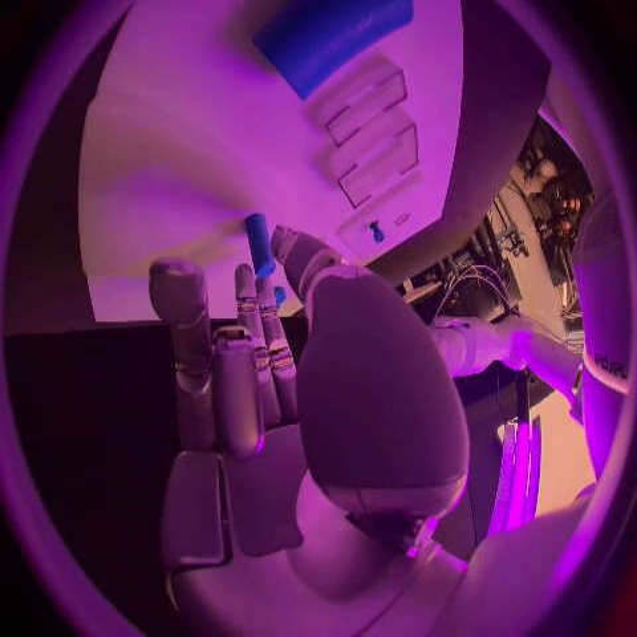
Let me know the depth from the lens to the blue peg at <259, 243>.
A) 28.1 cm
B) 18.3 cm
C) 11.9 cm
C)

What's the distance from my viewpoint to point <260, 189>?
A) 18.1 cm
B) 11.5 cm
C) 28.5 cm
B)

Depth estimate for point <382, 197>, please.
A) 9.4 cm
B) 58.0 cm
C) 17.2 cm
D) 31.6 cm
C)

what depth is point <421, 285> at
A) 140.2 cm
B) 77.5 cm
A)

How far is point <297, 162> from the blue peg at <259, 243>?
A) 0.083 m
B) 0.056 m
B)

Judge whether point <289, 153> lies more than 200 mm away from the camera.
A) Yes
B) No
B)

